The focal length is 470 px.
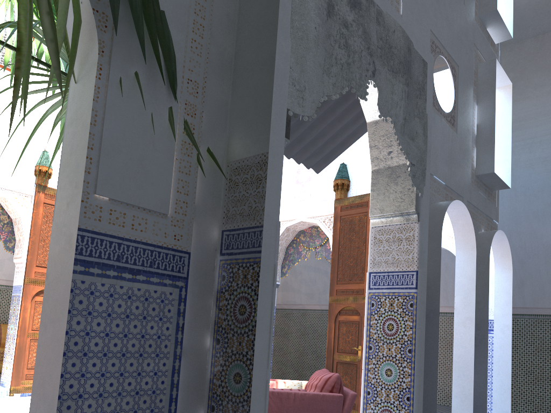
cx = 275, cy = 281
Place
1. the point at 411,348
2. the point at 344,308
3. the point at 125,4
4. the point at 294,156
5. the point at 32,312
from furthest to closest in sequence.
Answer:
the point at 32,312 → the point at 344,308 → the point at 294,156 → the point at 411,348 → the point at 125,4

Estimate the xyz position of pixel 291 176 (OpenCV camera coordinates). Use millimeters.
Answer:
(205, -1345, 6077)

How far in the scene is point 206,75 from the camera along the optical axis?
5.54 ft

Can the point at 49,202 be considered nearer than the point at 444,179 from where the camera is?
No

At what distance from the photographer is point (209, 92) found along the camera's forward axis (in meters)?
1.71

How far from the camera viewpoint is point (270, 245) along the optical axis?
1.50 metres

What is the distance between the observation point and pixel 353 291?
5.14m

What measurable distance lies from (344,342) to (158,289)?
387 cm

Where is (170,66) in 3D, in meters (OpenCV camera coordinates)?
(-0.33, -0.68, 1.48)

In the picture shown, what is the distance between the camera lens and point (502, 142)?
167 inches

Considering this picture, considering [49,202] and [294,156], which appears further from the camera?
[49,202]

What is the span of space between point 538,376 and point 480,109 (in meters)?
3.72

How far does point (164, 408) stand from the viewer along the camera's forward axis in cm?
152

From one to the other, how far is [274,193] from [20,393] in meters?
5.24

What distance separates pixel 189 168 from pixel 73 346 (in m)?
0.70

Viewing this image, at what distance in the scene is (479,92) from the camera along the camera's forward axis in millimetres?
3963

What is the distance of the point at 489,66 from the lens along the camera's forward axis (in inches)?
155

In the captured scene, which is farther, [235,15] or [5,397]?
[5,397]

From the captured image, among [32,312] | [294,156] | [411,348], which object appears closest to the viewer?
[411,348]

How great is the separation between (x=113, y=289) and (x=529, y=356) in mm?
6077

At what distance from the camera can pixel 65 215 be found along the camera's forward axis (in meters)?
1.22

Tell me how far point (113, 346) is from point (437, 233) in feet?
7.27

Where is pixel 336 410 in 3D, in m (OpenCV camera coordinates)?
(0.43, 0.92, 3.35)
